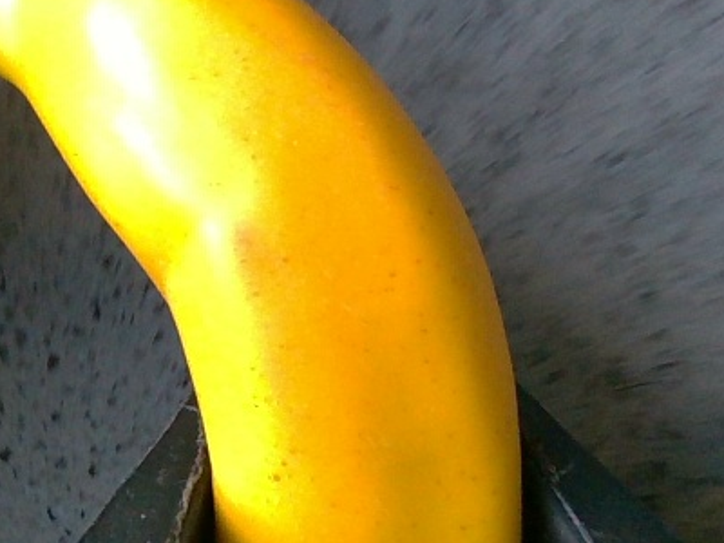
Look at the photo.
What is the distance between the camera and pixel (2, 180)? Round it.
Its depth is about 0.13 m.
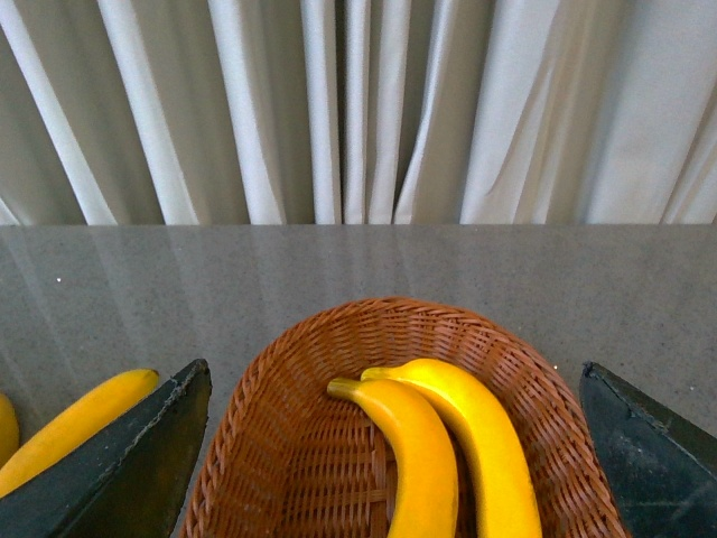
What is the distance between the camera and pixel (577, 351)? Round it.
Its depth is about 0.44 m.
